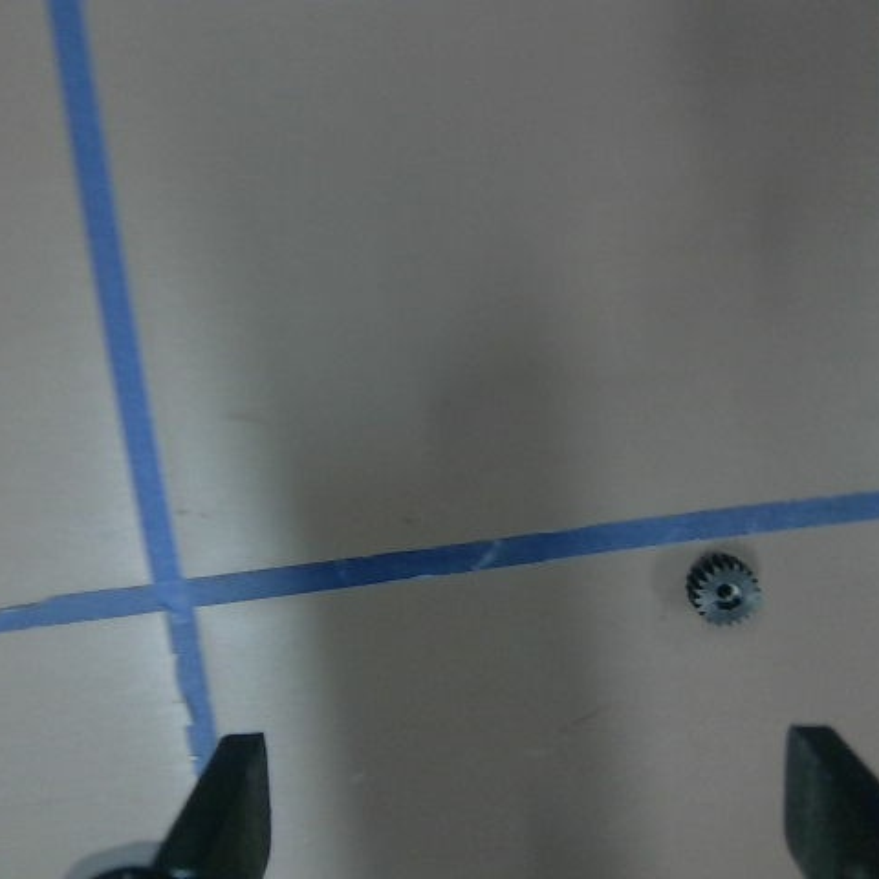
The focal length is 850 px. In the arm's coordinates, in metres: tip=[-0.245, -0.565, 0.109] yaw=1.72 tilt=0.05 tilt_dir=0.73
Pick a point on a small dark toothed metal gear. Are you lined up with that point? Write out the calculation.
Small dark toothed metal gear: at (720, 585)
Where the gripper would land: (486, 563)
Gap right in the image ≈ 0.076 m
Gap up in the image ≈ -0.009 m
Image right, in the arm's axes = (cos(yaw), sin(yaw)) = (cos(1.72), sin(1.72)) = (-0.149, 0.989)
Image up, in the arm's axes = (-sin(yaw), cos(yaw)) = (-0.989, -0.149)
Move = gap right × image right + gap up × image up = 0.076 × (-0.149, 0.989) + (-0.009) × (-0.989, -0.149) = (-0.002, 0.077) m
Goal = tip + move = (-0.245, -0.565) + (-0.002, 0.077) = (-0.247, -0.488) m
Distance to move = √((-0.002)² + 0.077²) = 0.077 m
Lined up (within 0.02 m)? 0.077 ≥ 0.02, so no
